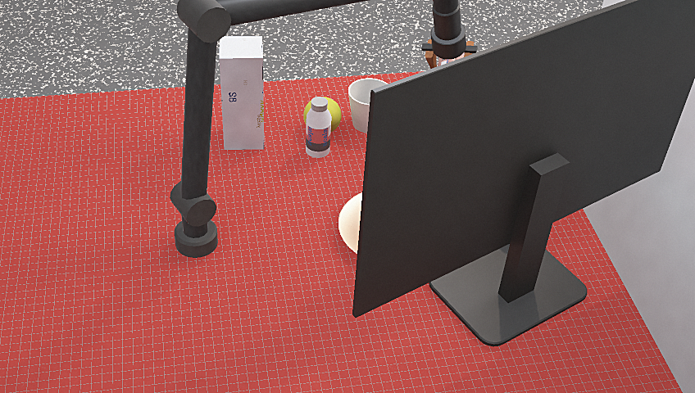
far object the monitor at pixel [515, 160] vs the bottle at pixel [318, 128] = the bottle
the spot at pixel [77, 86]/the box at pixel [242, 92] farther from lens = the spot at pixel [77, 86]
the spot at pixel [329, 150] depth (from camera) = 1.71 metres
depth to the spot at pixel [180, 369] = 1.32 metres
